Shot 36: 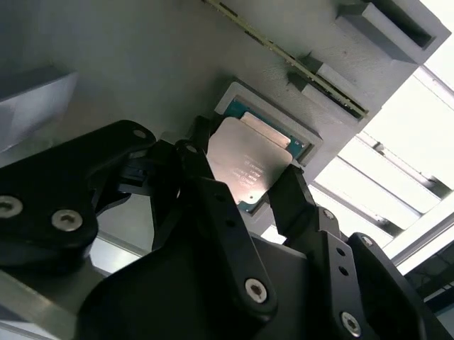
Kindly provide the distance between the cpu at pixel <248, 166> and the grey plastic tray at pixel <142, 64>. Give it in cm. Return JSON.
{"value_cm": 7}
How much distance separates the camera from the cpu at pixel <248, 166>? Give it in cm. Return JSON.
{"value_cm": 15}
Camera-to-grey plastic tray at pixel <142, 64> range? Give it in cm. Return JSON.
{"value_cm": 14}
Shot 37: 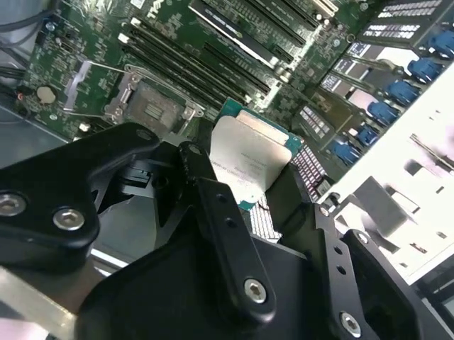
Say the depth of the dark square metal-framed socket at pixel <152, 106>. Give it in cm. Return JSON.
{"value_cm": 34}
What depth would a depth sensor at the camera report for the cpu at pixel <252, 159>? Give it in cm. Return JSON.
{"value_cm": 14}
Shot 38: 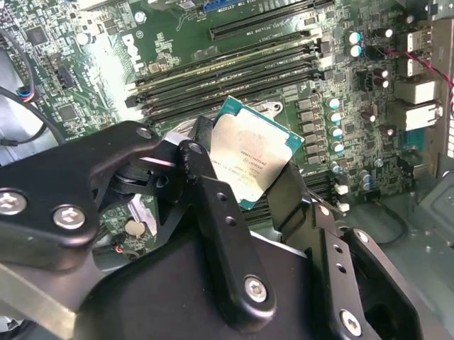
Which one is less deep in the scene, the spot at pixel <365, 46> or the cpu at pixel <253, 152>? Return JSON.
{"value": "cpu at pixel <253, 152>"}
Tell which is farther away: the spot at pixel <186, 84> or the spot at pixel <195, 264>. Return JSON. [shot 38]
{"value": "spot at pixel <186, 84>"}
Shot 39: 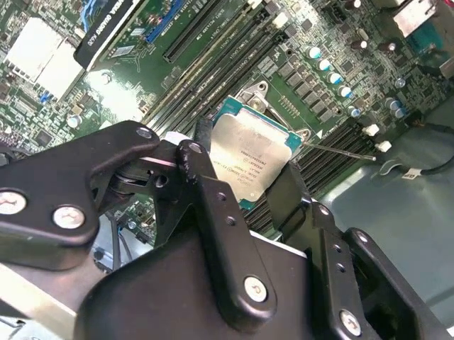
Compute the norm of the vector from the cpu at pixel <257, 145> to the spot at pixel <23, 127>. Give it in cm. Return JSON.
{"value_cm": 22}
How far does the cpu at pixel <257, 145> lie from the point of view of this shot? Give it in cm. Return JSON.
{"value_cm": 14}
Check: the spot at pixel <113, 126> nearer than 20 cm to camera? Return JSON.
{"value": true}
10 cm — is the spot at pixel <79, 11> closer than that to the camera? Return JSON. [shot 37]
{"value": false}
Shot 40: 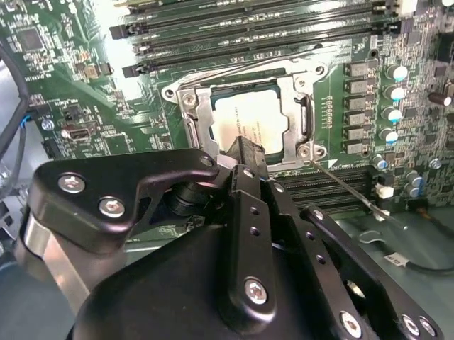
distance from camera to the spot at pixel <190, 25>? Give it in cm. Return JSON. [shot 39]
{"value_cm": 20}
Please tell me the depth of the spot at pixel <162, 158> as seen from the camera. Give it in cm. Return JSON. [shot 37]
{"value_cm": 11}
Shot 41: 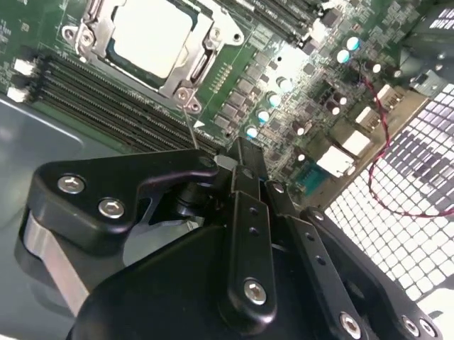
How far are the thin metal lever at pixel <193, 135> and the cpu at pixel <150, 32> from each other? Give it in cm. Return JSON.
{"value_cm": 8}
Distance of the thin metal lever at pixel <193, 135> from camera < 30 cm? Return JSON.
{"value": true}
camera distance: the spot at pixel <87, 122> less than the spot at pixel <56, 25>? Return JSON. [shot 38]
{"value": false}
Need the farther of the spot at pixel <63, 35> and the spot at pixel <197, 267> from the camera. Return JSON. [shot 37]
{"value": "spot at pixel <63, 35>"}
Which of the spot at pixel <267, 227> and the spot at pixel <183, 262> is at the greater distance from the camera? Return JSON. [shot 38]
{"value": "spot at pixel <267, 227>"}
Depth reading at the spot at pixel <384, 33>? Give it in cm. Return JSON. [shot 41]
{"value_cm": 19}
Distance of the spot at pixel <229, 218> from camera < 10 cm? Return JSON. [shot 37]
{"value": true}
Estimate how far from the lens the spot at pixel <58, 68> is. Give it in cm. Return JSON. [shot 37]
{"value_cm": 32}
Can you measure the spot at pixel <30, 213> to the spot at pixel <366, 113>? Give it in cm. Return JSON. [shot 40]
{"value_cm": 19}
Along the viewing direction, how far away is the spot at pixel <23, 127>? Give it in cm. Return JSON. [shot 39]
{"value_cm": 24}
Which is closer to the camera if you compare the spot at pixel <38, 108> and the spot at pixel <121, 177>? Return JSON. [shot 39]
{"value": "spot at pixel <121, 177>"}
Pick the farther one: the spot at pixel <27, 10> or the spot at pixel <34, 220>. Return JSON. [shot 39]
{"value": "spot at pixel <27, 10>"}
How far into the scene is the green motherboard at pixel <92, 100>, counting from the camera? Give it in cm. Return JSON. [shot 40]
{"value_cm": 19}
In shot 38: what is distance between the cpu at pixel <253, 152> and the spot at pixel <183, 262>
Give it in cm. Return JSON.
{"value_cm": 8}
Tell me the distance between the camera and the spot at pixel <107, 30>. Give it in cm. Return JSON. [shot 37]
{"value_cm": 30}
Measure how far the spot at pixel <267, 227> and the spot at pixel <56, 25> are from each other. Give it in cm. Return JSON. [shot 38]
{"value_cm": 25}
